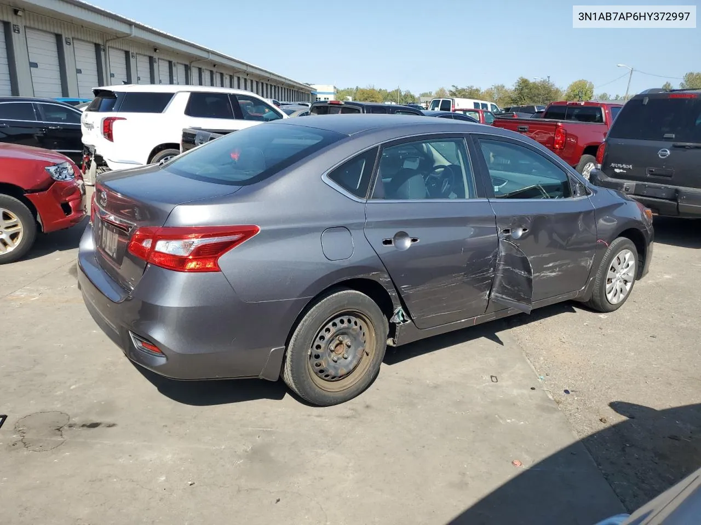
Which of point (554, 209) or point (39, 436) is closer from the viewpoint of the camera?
point (39, 436)

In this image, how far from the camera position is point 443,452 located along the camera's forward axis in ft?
10.3

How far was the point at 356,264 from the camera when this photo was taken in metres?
3.29

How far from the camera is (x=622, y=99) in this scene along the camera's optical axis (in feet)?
164

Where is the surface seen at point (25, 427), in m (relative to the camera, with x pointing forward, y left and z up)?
(3.13, 1.82, -0.93)

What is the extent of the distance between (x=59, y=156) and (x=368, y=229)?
467 cm

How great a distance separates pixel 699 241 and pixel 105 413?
8720 millimetres

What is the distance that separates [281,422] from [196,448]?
0.52 meters

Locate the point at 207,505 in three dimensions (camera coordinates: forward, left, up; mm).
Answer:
(2639, 678, -1153)

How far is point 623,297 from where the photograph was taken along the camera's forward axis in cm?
545

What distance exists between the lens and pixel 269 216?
120 inches

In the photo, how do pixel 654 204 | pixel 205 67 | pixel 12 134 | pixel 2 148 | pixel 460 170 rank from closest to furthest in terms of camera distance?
pixel 460 170 → pixel 2 148 → pixel 654 204 → pixel 12 134 → pixel 205 67

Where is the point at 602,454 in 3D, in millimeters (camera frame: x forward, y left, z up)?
(3201, -1450, -1103)

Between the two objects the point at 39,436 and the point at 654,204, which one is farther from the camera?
the point at 654,204

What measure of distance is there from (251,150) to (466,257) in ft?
5.39

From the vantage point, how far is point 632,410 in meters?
3.69

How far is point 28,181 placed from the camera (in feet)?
19.2

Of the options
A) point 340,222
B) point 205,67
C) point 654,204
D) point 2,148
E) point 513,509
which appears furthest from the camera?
point 205,67

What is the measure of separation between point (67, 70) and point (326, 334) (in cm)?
2351

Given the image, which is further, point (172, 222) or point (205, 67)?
point (205, 67)

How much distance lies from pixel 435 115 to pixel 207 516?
606 inches

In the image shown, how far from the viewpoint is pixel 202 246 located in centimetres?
286

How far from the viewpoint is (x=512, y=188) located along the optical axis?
4.27m
